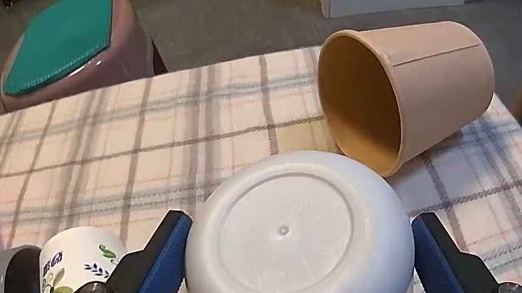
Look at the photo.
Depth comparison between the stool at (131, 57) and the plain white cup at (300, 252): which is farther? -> the stool
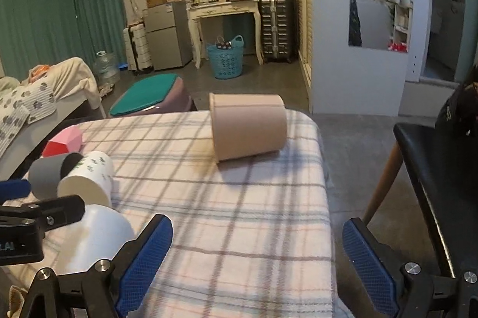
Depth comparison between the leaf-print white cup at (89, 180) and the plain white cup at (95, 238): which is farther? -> the leaf-print white cup
